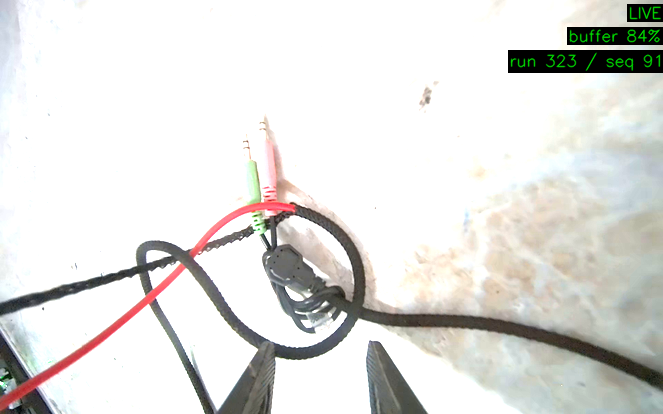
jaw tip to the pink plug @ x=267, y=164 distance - 8 cm
